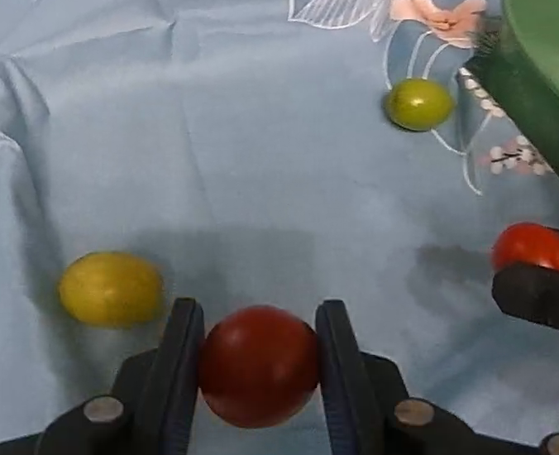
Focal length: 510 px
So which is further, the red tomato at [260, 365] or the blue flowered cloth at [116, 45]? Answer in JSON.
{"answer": "blue flowered cloth"}
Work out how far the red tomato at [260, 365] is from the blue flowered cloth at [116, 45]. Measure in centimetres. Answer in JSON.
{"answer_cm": 24.8}
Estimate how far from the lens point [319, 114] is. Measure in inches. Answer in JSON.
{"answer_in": 12.1}
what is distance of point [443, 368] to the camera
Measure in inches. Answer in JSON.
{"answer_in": 8.6}
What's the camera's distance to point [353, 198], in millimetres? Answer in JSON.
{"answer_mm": 276}
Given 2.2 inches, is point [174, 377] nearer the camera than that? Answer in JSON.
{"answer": false}
